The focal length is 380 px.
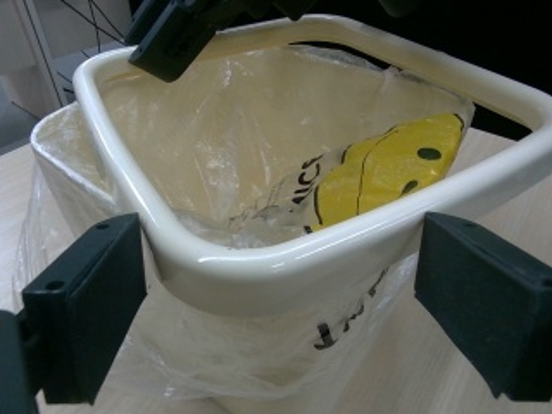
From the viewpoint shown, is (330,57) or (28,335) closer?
(28,335)

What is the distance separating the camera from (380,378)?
23.0 centimetres

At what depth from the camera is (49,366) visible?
0.063 metres

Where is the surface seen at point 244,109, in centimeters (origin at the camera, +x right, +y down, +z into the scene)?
(-2.1, -6.3, 24.4)

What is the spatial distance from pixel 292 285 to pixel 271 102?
0.177 meters

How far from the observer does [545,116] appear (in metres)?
0.168

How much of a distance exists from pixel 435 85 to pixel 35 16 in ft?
5.146

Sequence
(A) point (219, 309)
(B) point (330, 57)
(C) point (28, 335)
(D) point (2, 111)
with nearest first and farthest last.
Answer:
1. (C) point (28, 335)
2. (A) point (219, 309)
3. (B) point (330, 57)
4. (D) point (2, 111)

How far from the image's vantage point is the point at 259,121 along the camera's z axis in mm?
247

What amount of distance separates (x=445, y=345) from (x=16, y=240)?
336 mm

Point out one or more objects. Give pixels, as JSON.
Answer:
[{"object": "clear bag", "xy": [247, 145]}]

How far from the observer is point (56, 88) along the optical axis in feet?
4.782

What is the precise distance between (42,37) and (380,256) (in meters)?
1.657

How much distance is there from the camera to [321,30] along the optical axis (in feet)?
0.769

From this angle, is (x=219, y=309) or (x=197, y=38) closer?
(x=219, y=309)

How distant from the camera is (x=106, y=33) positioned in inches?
56.56

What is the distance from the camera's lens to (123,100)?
195 millimetres

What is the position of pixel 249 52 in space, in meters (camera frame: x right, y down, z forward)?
(-0.017, -0.095, 0.230)
